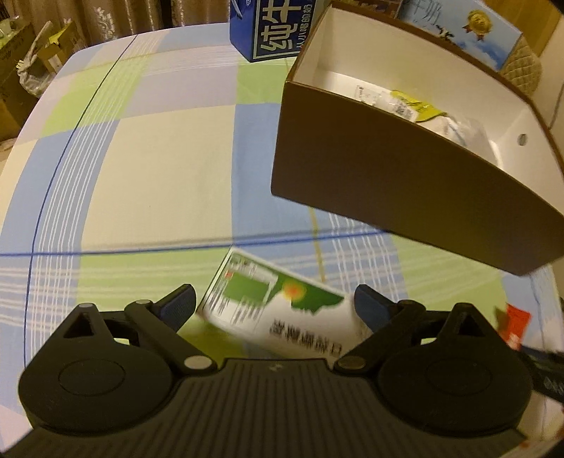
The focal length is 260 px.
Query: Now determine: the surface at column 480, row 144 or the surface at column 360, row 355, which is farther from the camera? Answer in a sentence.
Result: Depth comparison of the surface at column 480, row 144 and the surface at column 360, row 355: the farther is the surface at column 480, row 144.
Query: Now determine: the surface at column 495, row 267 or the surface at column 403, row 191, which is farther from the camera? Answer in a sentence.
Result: Depth comparison of the surface at column 495, row 267 and the surface at column 403, row 191: the farther is the surface at column 495, row 267.
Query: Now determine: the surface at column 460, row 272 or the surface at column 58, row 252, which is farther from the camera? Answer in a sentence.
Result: Depth comparison of the surface at column 460, row 272 and the surface at column 58, row 252: the farther is the surface at column 460, row 272.
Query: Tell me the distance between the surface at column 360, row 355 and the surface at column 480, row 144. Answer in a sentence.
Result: The segment joining the surface at column 360, row 355 and the surface at column 480, row 144 has a length of 0.323 metres.
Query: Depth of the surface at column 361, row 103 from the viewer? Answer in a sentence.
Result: The z-distance from the camera to the surface at column 361, row 103 is 0.126 metres.
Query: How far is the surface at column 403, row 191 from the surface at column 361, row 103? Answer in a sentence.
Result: As the crow flies, the surface at column 403, row 191 to the surface at column 361, row 103 is 0.080 metres.
